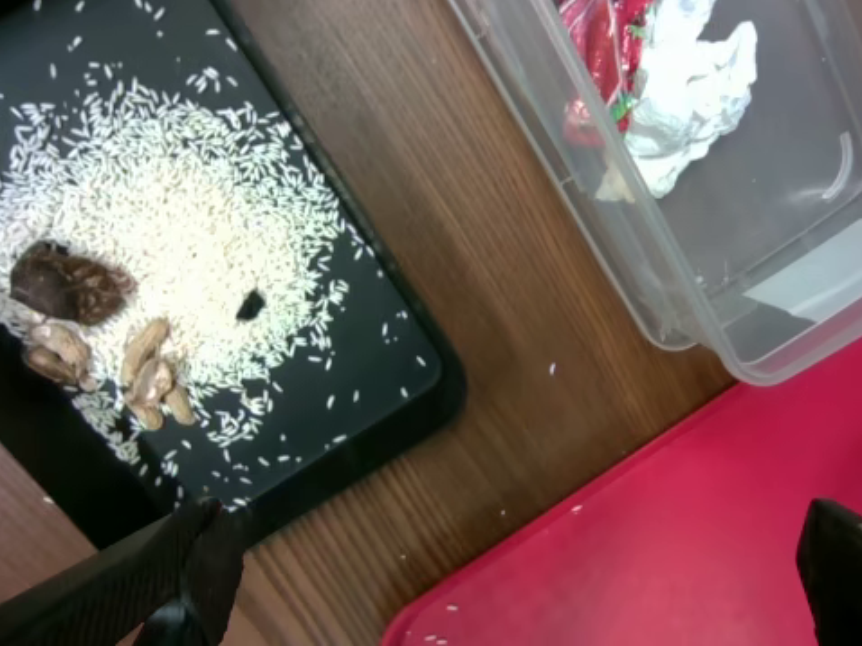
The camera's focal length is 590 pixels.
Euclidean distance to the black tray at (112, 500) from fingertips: 292 mm
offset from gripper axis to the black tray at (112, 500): 207 mm left, 138 mm down
